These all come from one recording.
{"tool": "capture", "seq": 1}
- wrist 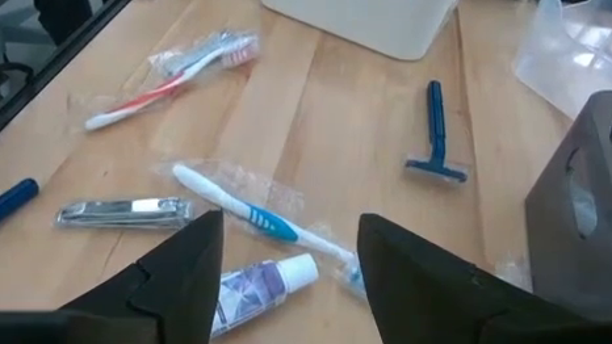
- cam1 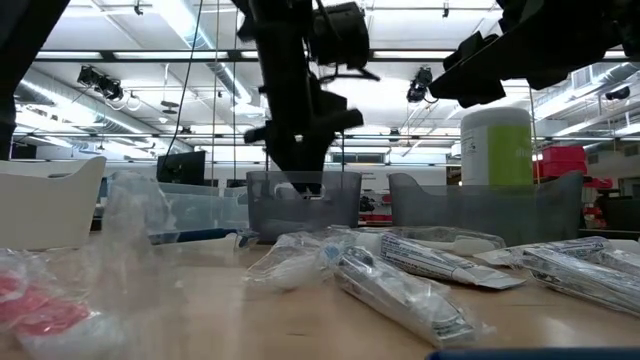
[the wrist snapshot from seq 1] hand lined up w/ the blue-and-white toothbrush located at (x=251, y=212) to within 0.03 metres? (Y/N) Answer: N
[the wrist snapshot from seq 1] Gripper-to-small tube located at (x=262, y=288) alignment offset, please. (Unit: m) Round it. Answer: Left: 0.01 metres; down: 0.08 metres
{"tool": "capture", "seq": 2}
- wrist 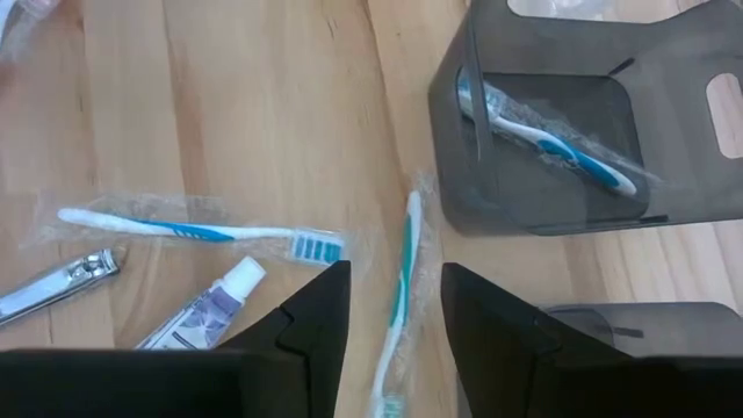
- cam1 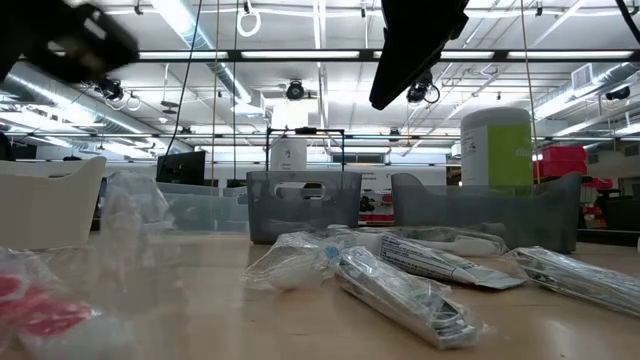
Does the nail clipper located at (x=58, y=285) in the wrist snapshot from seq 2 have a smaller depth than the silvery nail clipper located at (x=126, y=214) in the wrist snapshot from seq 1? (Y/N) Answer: Y
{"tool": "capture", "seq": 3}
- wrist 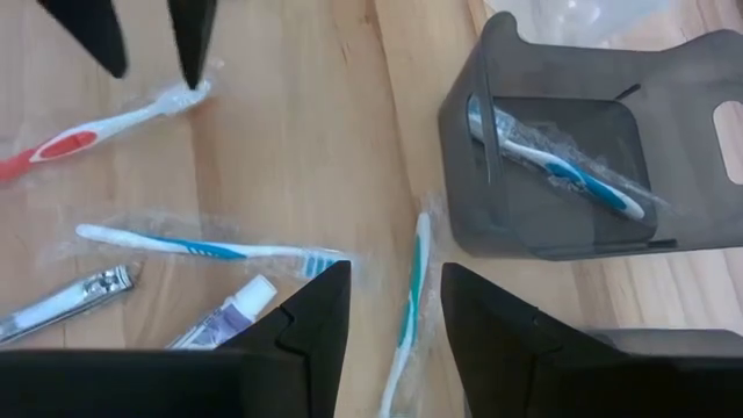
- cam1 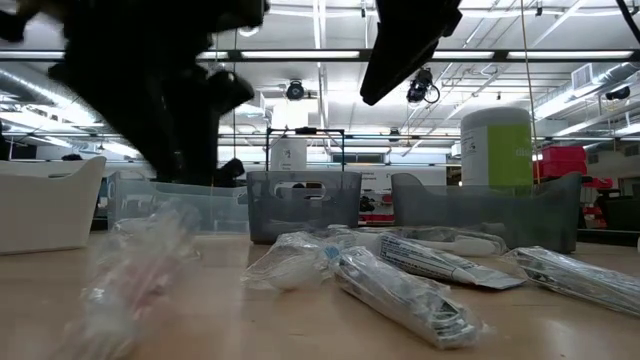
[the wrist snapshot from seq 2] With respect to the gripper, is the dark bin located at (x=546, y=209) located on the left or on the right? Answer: Right
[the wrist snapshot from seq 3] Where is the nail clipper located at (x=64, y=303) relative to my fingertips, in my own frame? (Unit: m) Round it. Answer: Left: 0.17 metres; down: 0.06 metres; forward: 0.07 metres
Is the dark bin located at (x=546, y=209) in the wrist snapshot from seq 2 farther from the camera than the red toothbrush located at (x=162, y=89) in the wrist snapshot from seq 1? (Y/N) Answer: N
